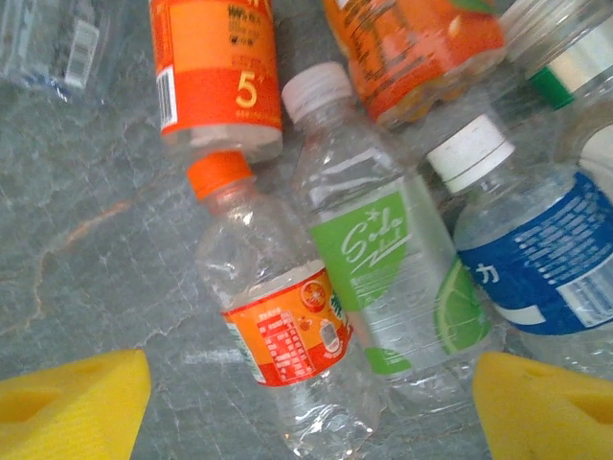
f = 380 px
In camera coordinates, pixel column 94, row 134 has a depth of 23.4 centimeters.
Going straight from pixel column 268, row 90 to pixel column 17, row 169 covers 19.3 centimeters.
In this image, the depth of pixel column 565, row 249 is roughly 13.5 centimeters.
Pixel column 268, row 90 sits 17.2 centimeters from the camera.
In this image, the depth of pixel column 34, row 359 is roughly 26.2 centimeters.
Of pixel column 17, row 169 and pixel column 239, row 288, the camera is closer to pixel column 239, row 288.
